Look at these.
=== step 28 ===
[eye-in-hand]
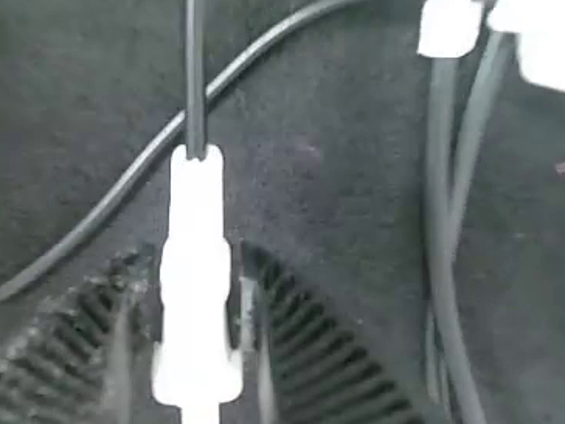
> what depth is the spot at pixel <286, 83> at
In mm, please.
Around 144 mm.
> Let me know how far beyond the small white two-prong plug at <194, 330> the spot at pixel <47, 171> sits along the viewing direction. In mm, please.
The spot at pixel <47, 171> sits 36 mm further back.
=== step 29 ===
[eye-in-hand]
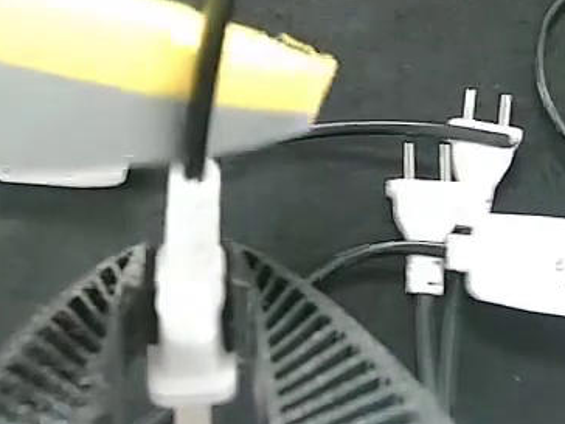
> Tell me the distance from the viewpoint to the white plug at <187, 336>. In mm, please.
Depth: 116 mm.
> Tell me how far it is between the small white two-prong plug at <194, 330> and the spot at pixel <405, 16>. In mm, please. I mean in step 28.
Just about 73 mm.
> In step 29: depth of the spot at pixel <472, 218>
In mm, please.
About 238 mm.
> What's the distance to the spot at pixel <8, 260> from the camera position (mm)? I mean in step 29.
Roughly 245 mm from the viewpoint.
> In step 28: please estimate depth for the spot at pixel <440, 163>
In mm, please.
I'd say 149 mm.
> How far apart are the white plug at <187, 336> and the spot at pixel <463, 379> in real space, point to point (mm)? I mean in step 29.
Roughly 137 mm in a straight line.
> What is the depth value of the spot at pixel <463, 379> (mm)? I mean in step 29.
Its depth is about 229 mm.
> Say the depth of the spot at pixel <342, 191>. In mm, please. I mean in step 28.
The depth is 155 mm.
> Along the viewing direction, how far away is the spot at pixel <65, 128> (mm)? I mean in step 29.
Somewhere near 97 mm.
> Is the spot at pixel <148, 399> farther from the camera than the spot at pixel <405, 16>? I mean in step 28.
Yes.
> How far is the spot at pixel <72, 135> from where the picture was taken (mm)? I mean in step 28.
Looks like 149 mm.
